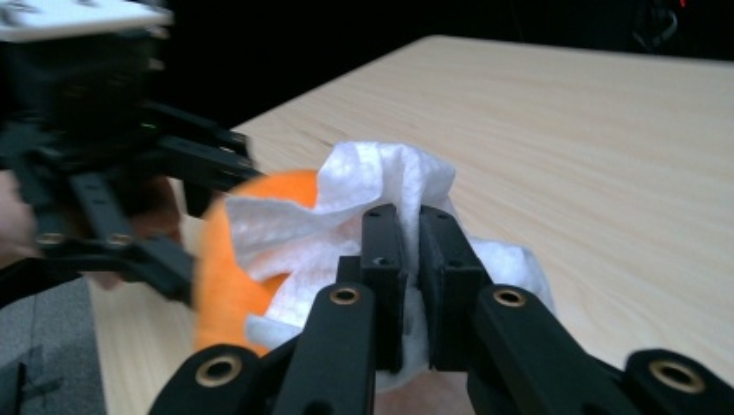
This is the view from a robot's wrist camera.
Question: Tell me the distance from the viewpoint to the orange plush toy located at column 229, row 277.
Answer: 4.3 in.

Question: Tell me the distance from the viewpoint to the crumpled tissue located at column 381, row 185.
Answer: 4.3 in.

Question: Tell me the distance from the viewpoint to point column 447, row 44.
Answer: 24.2 in.

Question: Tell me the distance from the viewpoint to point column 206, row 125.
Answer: 8.1 in.

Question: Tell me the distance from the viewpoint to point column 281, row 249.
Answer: 4.2 in.

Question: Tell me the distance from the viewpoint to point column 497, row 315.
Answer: 2.5 in.

